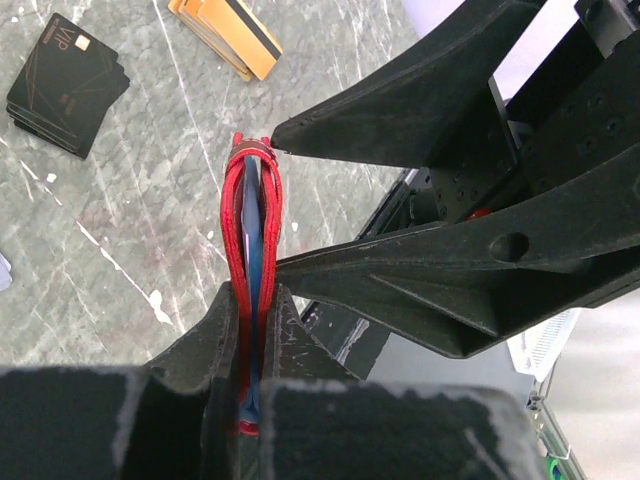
**Question:** Which object, the point at (171, 122) or the point at (93, 114), has more distance to the camera? Use a full sentence.
**Answer:** Looking at the point at (171, 122) and the point at (93, 114), the one further back is the point at (171, 122).

**Question:** Which object, the point at (301, 34) or the point at (625, 439), has more distance to the camera? Use a full sentence.
**Answer:** Looking at the point at (301, 34) and the point at (625, 439), the one further back is the point at (625, 439).

**Question:** Which object, the point at (166, 205) or the point at (4, 176), has more distance to the camera? Use a full sentence.
**Answer:** Looking at the point at (166, 205) and the point at (4, 176), the one further back is the point at (166, 205).

**Question:** How far does the camera sit from the point at (426, 53)? Tell me briefly.
**Answer:** The point at (426, 53) sits 16.6 cm from the camera.

